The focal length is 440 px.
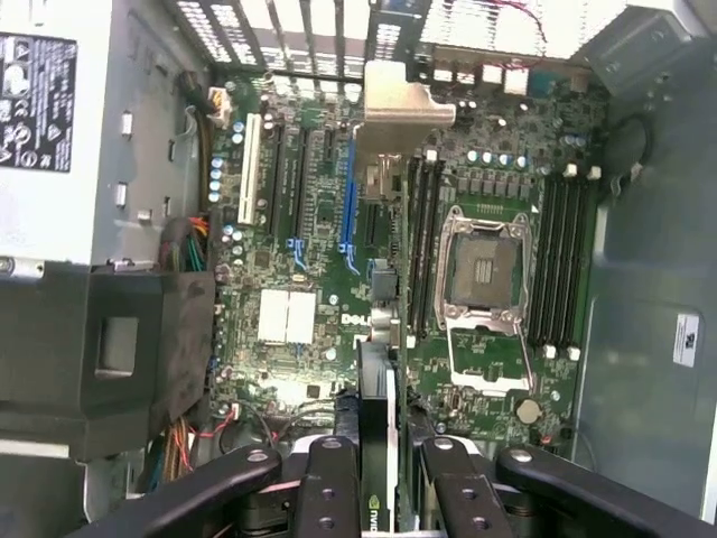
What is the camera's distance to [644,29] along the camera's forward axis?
0.835ft

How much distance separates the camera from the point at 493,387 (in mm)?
318

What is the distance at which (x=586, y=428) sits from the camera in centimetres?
35.3

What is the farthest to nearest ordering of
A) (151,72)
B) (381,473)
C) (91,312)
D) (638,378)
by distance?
1. (638,378)
2. (151,72)
3. (91,312)
4. (381,473)

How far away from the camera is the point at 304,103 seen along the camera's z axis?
35.6 centimetres

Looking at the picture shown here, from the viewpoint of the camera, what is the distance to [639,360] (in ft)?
0.983

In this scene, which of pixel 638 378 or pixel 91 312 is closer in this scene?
pixel 91 312

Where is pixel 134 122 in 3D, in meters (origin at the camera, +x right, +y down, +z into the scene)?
(-0.126, -0.085, 0.247)

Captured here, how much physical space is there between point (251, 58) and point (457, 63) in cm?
15.9

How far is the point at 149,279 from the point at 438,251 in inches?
8.64

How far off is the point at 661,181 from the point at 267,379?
1.068 ft

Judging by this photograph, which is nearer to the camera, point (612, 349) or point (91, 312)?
point (91, 312)

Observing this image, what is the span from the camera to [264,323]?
0.353 meters

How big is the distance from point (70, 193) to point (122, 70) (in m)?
0.071

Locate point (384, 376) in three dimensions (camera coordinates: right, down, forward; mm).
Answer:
(9, 33, 144)

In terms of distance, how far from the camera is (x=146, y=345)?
9.42 inches

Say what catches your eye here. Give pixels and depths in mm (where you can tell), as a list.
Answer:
- gpu (382, 337)
- motherboard (304, 214): 359 mm

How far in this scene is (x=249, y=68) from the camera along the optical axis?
0.349 metres
